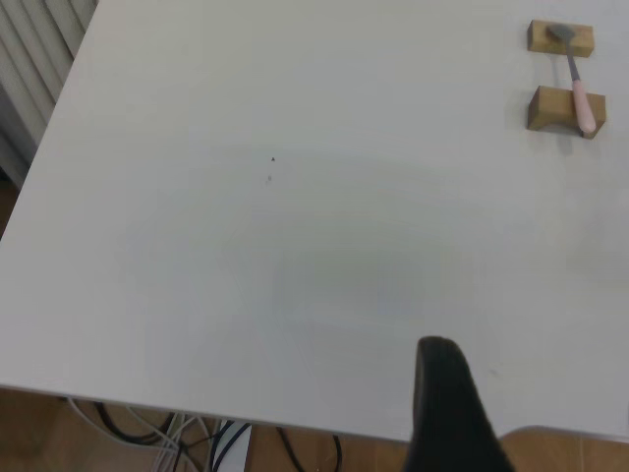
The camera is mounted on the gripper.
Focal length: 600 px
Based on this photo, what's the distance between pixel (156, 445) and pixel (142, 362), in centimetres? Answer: distance from pixel (156, 445) to pixel (142, 362) is roughly 108.8 centimetres
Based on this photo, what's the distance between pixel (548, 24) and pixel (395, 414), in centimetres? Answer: distance from pixel (548, 24) to pixel (395, 414) is roughly 43.2 centimetres
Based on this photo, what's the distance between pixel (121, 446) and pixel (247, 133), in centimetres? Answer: distance from pixel (121, 446) to pixel (247, 133) is roughly 114.9 centimetres
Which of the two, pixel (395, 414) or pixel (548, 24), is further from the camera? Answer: Checking pixel (395, 414) against pixel (548, 24), the farther from the camera turns out to be pixel (548, 24).
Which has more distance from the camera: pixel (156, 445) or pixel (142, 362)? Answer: Looking at pixel (142, 362) and pixel (156, 445), the one further back is pixel (156, 445).
